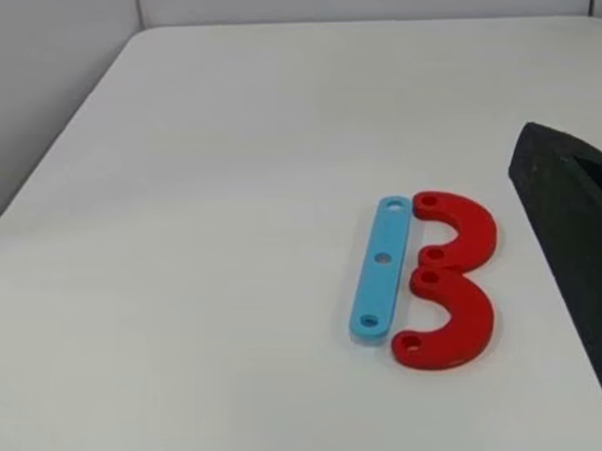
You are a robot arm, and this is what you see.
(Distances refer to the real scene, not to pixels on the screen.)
est. distance the point at (147, 324) to the point at (282, 3) - 0.411 m
lens-to-point at (17, 213) distance - 0.545 m
more remote of the point at (147, 324) and the point at (68, 191) - the point at (68, 191)
depth separation the point at (276, 320) to the point at (174, 207) - 0.091 m
the point at (166, 142) distance to camera - 0.611 m
the point at (282, 3) depth (from camera) - 0.762 m
